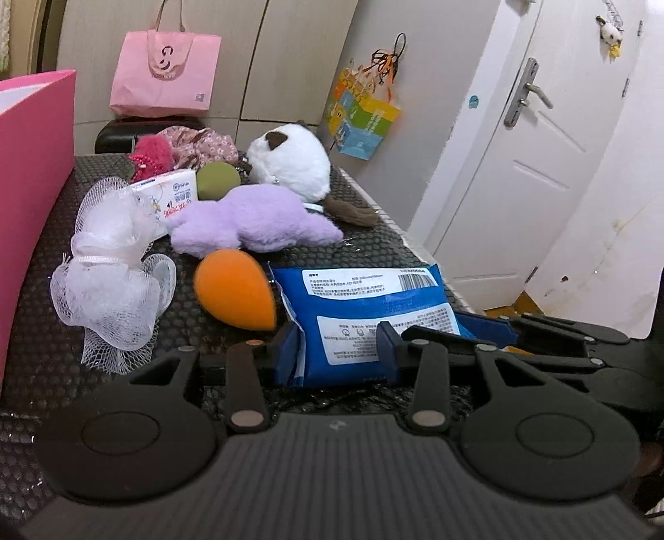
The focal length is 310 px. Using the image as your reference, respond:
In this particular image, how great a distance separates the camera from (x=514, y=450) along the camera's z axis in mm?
45

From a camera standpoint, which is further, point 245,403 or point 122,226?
point 122,226

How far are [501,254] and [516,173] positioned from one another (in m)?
0.380

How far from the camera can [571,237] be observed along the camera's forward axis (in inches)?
47.31

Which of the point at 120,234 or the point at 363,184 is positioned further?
the point at 363,184

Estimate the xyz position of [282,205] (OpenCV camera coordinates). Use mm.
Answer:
(-38, -36, 215)

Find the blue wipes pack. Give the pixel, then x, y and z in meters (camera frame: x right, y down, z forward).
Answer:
(365,316), at (0.017, 0.033, 0.169)

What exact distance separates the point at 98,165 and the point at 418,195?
0.718 metres

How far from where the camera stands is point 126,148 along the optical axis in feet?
2.215

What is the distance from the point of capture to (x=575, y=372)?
102 millimetres

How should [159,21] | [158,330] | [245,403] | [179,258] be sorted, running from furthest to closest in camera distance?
1. [159,21]
2. [179,258]
3. [158,330]
4. [245,403]

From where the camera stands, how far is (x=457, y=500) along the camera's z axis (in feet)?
0.121

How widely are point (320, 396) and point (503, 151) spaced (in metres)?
0.867

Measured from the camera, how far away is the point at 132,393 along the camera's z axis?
0.059 metres

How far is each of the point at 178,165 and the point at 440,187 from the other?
0.679 meters

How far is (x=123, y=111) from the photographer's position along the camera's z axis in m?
0.665

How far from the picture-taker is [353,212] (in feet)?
0.961

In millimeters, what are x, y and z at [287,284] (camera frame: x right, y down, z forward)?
(-27, 16, 174)
